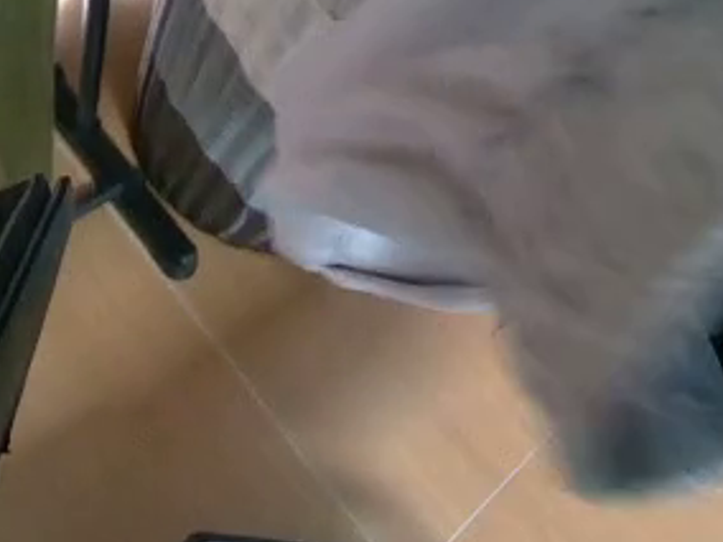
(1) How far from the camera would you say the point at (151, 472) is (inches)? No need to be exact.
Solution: Approximately 31 inches.
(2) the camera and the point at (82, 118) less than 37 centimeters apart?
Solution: No.
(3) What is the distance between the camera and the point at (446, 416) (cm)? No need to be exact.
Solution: 92 centimeters.
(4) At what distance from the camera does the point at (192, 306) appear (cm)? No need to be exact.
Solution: 85 centimeters or so.
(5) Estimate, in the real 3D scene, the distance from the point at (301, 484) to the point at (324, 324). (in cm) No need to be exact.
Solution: roughly 17 centimeters
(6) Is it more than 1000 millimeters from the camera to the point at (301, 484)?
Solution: No.
